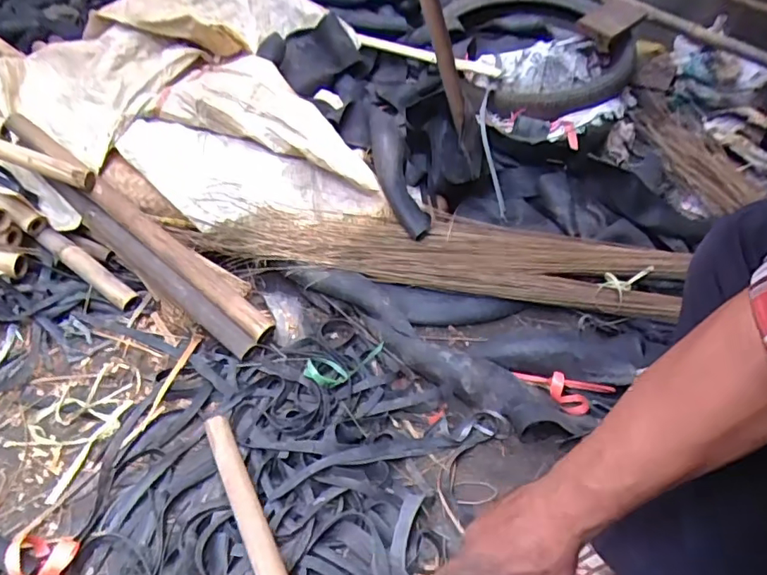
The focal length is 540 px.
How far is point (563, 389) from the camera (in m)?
0.799
